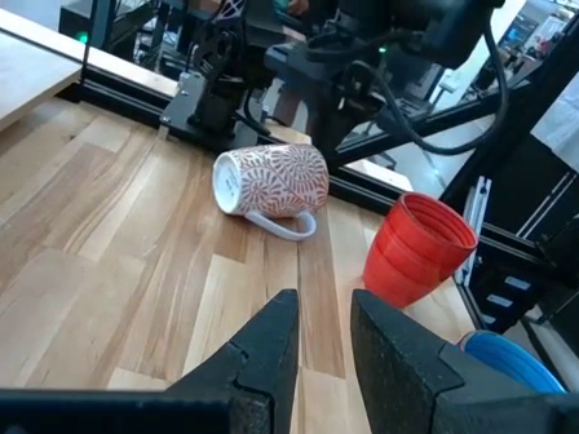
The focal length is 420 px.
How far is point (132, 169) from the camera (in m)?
0.452
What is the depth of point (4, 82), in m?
0.397
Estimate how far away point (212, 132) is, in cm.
54.4
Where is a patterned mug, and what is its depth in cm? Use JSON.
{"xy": [269, 176], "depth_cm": 43.9}
